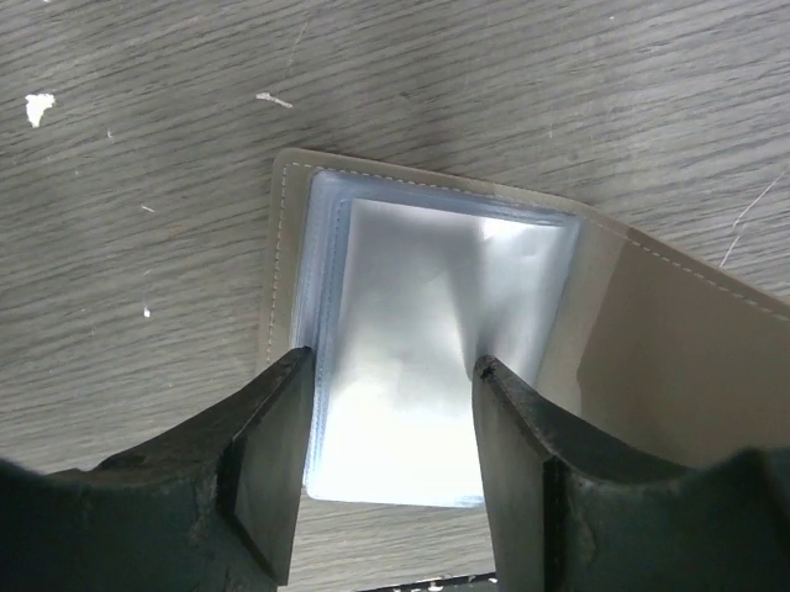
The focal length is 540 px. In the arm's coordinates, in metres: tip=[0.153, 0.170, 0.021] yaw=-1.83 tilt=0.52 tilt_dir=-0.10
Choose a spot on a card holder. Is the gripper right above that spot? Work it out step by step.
Card holder: at (701, 370)
Going straight down, the gripper lands at: (395, 353)
Offset right in the image ~ 0.064 m
Offset up in the image ~ 0.021 m, ignoring height (the point only appears below the landing spot because of the viewpoint)
Image right, in the arm's axes = (cos(yaw), sin(yaw)) = (cos(-1.83), sin(-1.83)) = (-0.256, -0.967)
Image up, in the arm's axes = (-sin(yaw), cos(yaw)) = (0.967, -0.256)
Move = offset right * image right + offset up * image up = 0.064 * (-0.256, -0.967) + 0.021 * (0.967, -0.256) = (0.004, -0.067) m
Goal = tip + move = (0.153, 0.170) + (0.004, -0.067) = (0.157, 0.103) m
Length of the move = sqrt(0.004**2 + (-0.067)**2) = 0.067 m
Lined up (within 0.02 m)? 0.067 >= 0.02, so no
